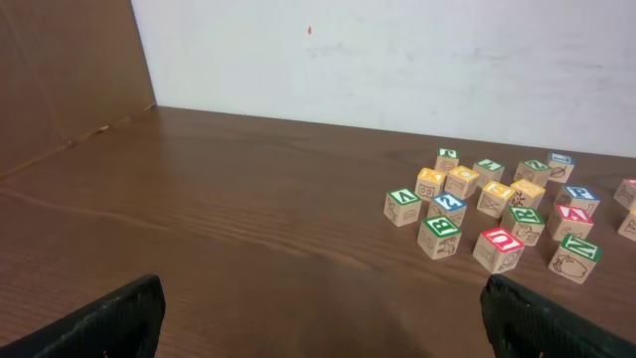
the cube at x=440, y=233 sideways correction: right: 11.9 cm
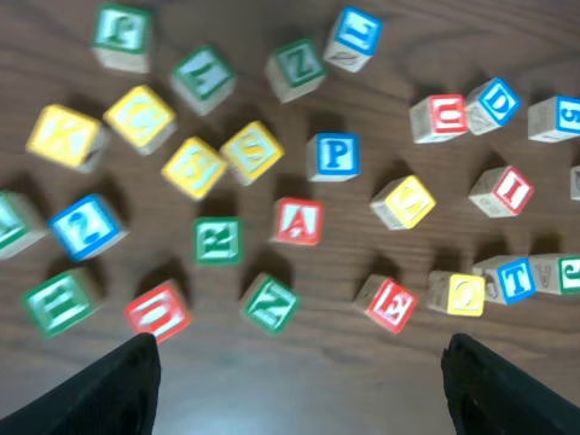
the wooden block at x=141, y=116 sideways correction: left: 9.9 cm
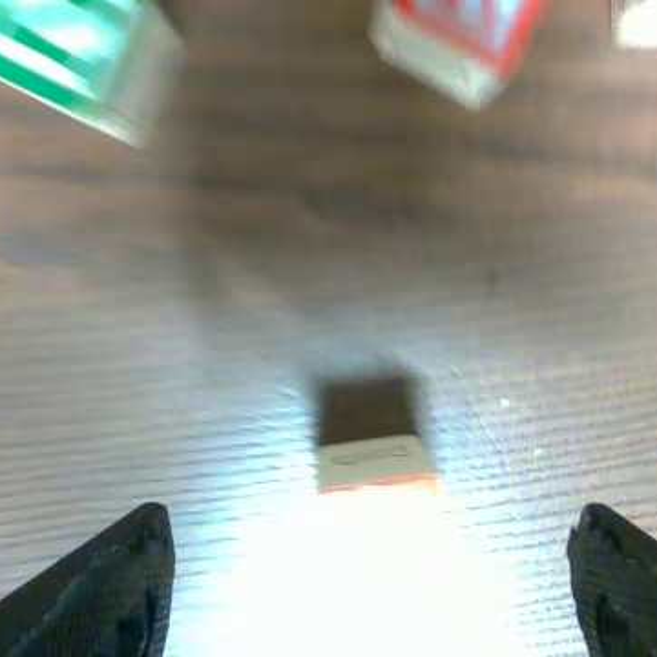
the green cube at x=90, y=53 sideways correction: left: 5.4 cm
